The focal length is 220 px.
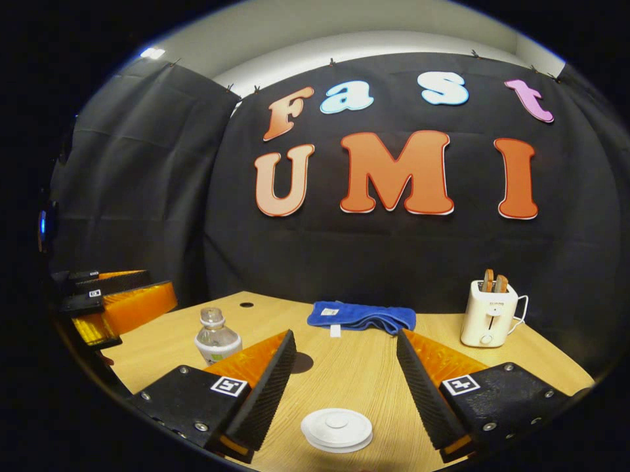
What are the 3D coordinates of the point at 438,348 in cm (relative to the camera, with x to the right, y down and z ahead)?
(7.5, 8.1, 9.6)

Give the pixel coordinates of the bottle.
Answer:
(216, 340)

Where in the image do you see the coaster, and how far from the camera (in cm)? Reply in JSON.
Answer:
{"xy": [301, 362], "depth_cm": 37.6}

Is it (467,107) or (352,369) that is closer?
(352,369)

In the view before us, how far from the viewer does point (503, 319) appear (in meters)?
0.27

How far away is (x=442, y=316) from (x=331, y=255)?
17.96 inches

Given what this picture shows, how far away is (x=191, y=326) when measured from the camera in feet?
1.76

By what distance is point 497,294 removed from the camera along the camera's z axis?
308mm

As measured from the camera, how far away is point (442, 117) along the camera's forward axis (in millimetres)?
488

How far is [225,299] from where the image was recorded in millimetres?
796

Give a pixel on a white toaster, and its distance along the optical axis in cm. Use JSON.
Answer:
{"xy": [488, 313], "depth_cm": 30.0}

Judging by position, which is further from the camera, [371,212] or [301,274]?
[301,274]

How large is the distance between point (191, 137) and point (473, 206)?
1.26m

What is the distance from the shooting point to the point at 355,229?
0.66m

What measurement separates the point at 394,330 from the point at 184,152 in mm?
1203

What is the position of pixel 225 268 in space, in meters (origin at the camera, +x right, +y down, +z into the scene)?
(-0.434, 0.171, 0.925)

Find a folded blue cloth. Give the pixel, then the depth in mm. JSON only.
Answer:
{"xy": [360, 317], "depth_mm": 559}

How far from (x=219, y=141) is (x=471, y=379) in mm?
1338

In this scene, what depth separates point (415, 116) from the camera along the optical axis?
54.0 cm

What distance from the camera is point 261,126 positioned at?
0.91 m

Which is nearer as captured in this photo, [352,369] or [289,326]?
[352,369]
